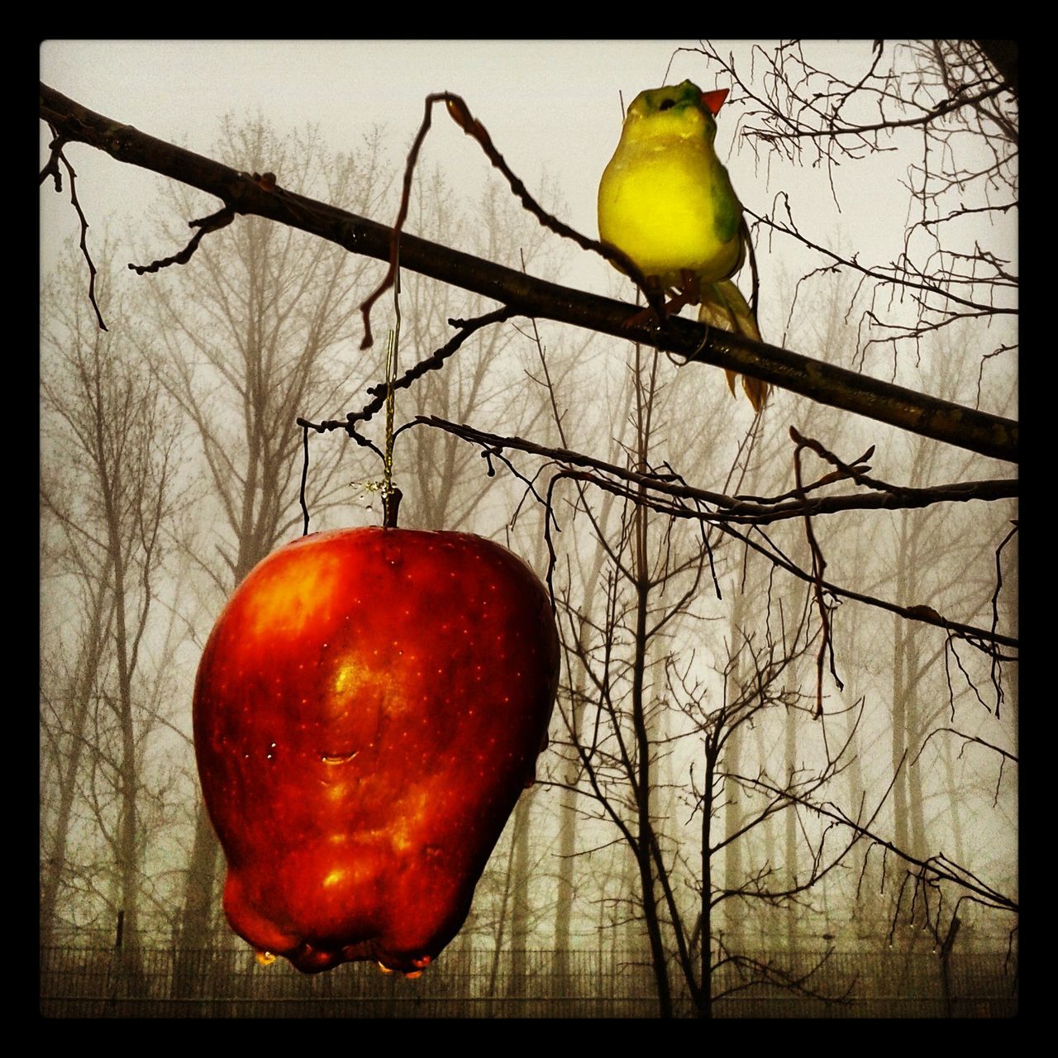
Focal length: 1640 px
width (the hanging apple near column 369, row 737) = 6.7cm
dist the tree branch near column 536, row 291 to the hanging apple near column 369, row 737 = 10.0cm
